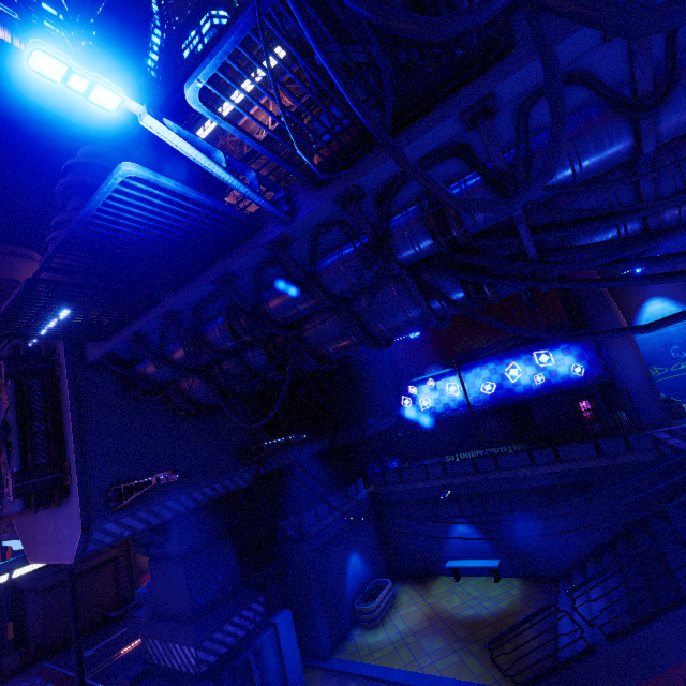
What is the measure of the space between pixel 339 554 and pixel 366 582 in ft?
7.94

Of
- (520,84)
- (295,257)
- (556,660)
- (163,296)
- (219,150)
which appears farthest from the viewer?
(556,660)

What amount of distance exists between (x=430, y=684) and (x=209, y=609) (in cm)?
746

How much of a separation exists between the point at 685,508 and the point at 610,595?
422cm

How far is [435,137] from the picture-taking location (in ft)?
14.8

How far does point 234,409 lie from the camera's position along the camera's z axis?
13.1 m

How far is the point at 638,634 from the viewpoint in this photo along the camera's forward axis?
8172 millimetres

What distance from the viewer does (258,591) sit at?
1236 centimetres

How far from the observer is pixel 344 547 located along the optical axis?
1612 cm

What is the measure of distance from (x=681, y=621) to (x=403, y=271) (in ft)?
33.5

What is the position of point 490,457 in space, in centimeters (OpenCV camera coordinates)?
(690, 534, 1605)

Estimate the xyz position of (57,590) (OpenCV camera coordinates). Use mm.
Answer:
(-18075, 15633, 21703)

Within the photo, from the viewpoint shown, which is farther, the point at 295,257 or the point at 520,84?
the point at 295,257

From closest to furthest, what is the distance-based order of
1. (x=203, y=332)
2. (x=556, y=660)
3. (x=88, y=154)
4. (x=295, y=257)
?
1. (x=295, y=257)
2. (x=203, y=332)
3. (x=556, y=660)
4. (x=88, y=154)

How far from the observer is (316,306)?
7039 mm

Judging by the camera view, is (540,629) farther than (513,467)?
No

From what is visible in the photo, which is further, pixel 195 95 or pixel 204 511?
pixel 204 511

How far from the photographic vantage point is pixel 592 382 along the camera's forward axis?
62.8 feet

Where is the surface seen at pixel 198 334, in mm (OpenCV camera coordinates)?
(-3599, -201, 8562)

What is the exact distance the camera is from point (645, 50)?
352 centimetres

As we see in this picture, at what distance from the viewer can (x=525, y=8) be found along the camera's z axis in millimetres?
1820

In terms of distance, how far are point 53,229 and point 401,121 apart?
60.8ft

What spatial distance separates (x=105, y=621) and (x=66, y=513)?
2192 cm
